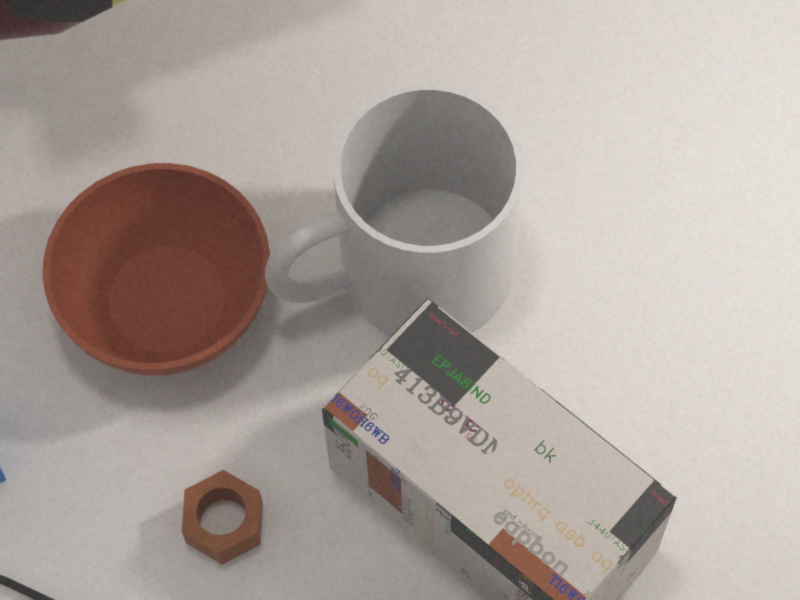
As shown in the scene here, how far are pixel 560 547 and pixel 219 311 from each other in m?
0.206

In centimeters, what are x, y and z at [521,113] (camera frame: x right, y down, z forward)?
(5.7, -8.7, 94.2)

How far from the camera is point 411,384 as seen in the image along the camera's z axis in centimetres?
80.8

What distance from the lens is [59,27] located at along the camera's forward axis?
0.876 metres

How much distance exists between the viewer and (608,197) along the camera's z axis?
3.029ft

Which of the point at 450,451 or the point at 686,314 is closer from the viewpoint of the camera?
the point at 450,451

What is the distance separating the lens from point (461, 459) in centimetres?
79.5

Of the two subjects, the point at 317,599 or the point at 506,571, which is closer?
the point at 506,571

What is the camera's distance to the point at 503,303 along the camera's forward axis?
90.2 centimetres

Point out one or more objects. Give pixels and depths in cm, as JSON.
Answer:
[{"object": "bowl", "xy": [156, 268], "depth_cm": 90.7}, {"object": "nut", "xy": [215, 493], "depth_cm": 85.6}]

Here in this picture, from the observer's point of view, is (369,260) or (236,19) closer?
(369,260)

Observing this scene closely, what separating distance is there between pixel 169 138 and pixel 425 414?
21.7 cm

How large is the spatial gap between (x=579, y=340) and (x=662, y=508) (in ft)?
0.420

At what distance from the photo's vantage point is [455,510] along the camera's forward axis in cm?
78.7

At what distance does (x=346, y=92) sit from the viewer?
3.108ft

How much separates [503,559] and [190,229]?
0.749 feet

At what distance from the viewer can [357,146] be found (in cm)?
85.0

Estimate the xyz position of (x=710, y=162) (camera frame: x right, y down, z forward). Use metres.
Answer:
(0.144, -0.064, 0.930)
